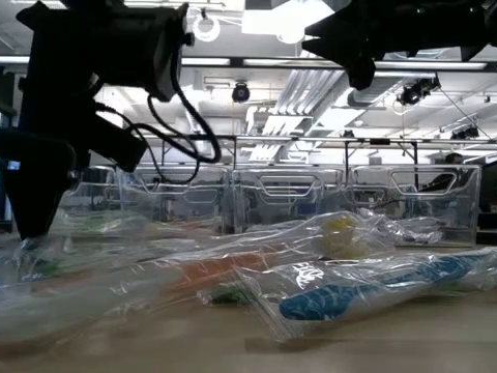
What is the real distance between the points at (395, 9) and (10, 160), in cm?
40.4
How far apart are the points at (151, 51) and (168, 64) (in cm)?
2.8
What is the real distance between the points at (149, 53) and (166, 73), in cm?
2.7
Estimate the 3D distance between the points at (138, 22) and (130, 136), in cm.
9.5
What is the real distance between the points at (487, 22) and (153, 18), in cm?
42.0
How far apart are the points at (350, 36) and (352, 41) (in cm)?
5.4
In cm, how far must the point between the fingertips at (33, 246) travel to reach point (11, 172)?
7.7
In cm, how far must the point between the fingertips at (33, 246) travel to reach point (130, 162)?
11.6
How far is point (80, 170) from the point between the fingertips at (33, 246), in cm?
11.7
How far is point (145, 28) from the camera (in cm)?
26.3
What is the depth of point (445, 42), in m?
0.425
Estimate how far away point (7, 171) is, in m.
0.265
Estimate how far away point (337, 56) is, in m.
0.461
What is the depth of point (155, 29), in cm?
26.1
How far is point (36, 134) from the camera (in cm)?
22.2
